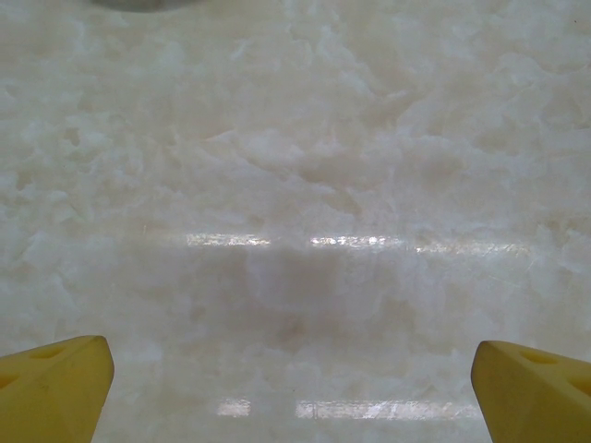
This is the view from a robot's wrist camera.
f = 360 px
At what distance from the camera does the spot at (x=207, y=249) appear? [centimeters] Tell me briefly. Roughly 26.2 cm.
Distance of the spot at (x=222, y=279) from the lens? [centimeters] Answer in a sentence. That's 26.3 cm.
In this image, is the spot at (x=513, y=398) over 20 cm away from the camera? No
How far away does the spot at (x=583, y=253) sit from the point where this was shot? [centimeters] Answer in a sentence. I'd say 26.3 cm.
